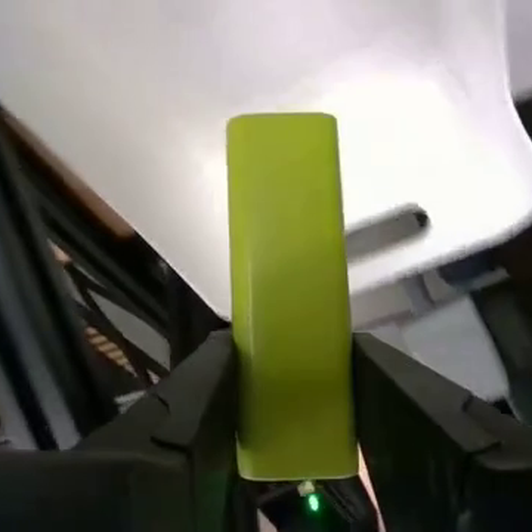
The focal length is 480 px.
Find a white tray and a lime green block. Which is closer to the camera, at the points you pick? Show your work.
White tray: pixel (392, 120), depth ≈ 23.3 cm
Lime green block: pixel (290, 281), depth ≈ 9.6 cm
Comparison: 9.6 < 23.3
Closer to the camera: lime green block
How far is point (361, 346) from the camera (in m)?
0.09
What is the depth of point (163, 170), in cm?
21.0
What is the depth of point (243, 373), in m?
0.10
